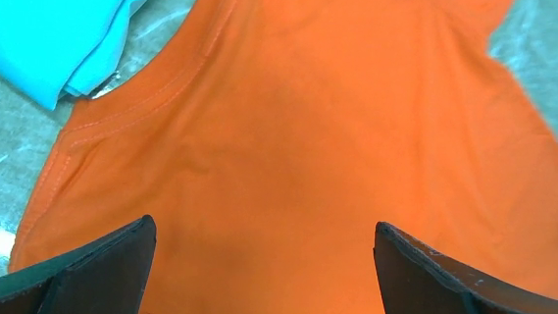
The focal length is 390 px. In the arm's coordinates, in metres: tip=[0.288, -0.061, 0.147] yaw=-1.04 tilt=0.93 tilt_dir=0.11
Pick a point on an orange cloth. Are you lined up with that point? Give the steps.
Orange cloth: pixel (326, 98)
Going straight down, the gripper lands at: (178, 199)
Error right in the picture: about 0.121 m
Error up in the picture: about 0.080 m
Picture right, in the arm's axes = (cos(yaw), sin(yaw)) = (cos(-1.04), sin(-1.04)) = (0.506, -0.862)
Picture up, in the arm's axes = (-sin(yaw), cos(yaw)) = (0.862, 0.506)
Move = error right * picture right + error up * picture up = 0.121 * (0.506, -0.862) + 0.080 * (0.862, 0.506) = (0.130, -0.064) m
New position = tip + move = (0.288, -0.061) + (0.130, -0.064) = (0.418, -0.125) m
Distance to move = sqrt(0.130^2 + (-0.064)^2) = 0.145 m
Lined up (within 0.02 m)? 0.145 >= 0.02, so no
